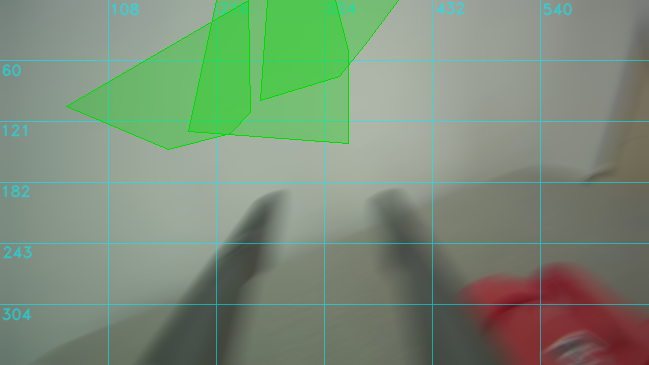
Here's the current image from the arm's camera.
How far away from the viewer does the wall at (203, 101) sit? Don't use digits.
forty-one centimetres
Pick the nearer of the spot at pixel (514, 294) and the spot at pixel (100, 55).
the spot at pixel (514, 294)
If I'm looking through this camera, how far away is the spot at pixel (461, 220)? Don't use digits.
forty-four centimetres
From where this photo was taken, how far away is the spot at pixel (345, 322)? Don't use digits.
twenty-eight centimetres
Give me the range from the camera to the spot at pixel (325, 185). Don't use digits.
fifty-five centimetres
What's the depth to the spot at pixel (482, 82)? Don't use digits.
sixty-one centimetres
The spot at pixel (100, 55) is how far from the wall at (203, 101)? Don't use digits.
fifteen centimetres
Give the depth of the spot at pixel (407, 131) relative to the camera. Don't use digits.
fifty-eight centimetres
